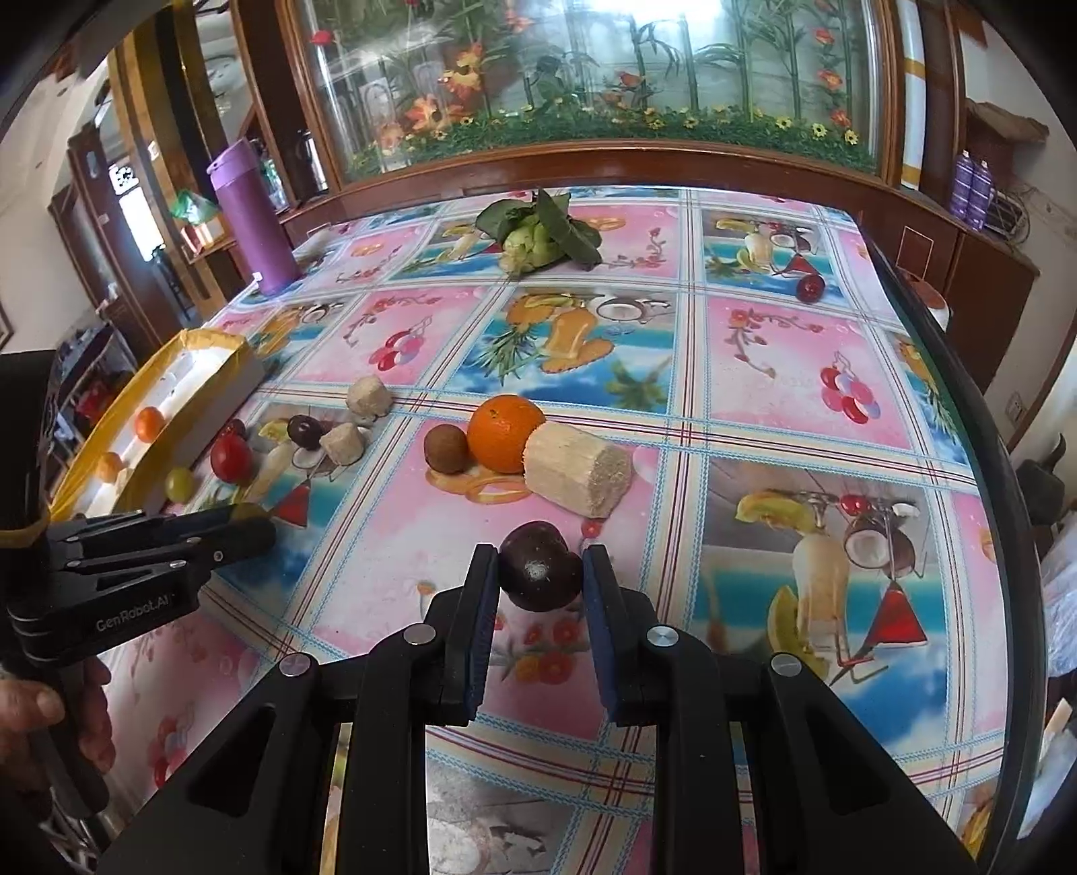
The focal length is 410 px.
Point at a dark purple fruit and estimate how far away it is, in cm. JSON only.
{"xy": [539, 579], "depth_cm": 11.3}
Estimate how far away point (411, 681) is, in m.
0.064
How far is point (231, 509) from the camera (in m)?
0.174
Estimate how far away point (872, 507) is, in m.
0.139
